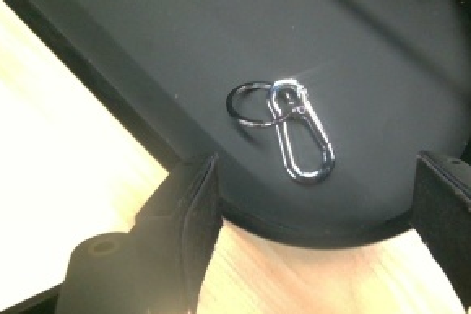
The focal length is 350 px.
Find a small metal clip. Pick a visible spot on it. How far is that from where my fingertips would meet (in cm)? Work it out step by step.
Where the fingertips would meet: at (312, 183), depth ≈ 11.2 cm
Small metal clip: at (286, 88), depth ≈ 16.8 cm
Forward = object depth - fingertip depth = 16.8 - 11.2 = 5.6 cm
Right of the fingertips ≈ -0.8 cm
Down from the fingertips ≈ -4.1 cm
Total distance = sqrt(forward^2 + right^2 + down^2) = sqrt(5.6^2 + (-0.8)^2 + (-4.1)^2) = 7.0 cm
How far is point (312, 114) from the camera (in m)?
0.167
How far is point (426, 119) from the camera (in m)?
0.164
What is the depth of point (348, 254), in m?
0.161
